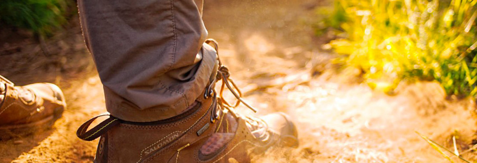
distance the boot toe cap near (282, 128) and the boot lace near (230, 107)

approx. 3.9 inches

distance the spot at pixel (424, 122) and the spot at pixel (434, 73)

approx. 5.2 inches

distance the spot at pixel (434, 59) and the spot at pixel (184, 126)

approx. 22.2 inches

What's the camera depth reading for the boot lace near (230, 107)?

approx. 23.9 inches

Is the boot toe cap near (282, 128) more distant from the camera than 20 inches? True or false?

true

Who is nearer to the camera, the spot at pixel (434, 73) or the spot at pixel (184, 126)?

the spot at pixel (184, 126)

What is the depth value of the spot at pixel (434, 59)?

approx. 32.6 inches

